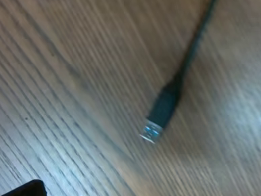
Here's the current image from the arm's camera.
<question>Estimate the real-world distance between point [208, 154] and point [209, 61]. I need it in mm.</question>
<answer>66 mm</answer>
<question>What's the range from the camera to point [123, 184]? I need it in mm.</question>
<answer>193 mm</answer>
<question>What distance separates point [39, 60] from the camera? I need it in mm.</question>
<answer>191 mm</answer>
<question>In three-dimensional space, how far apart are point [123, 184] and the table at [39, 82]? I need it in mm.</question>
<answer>94 mm</answer>
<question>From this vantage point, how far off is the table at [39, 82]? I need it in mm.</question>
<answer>193 mm</answer>
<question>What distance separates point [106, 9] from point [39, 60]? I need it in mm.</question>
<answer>58 mm</answer>
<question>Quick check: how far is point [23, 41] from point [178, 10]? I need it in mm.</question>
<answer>107 mm</answer>
